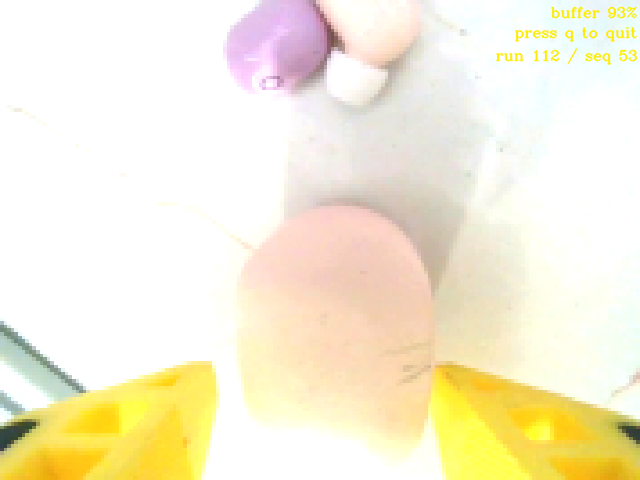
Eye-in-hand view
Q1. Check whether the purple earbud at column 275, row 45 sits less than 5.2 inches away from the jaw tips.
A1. yes

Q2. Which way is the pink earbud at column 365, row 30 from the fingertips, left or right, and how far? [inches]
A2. right: 0.3

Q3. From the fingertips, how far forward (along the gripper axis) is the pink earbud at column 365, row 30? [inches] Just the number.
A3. 0.5

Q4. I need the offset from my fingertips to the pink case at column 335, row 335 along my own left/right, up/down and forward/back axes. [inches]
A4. right: 0.1, then up: 0.9, then back: 0.4

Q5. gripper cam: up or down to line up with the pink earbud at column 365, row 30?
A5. up

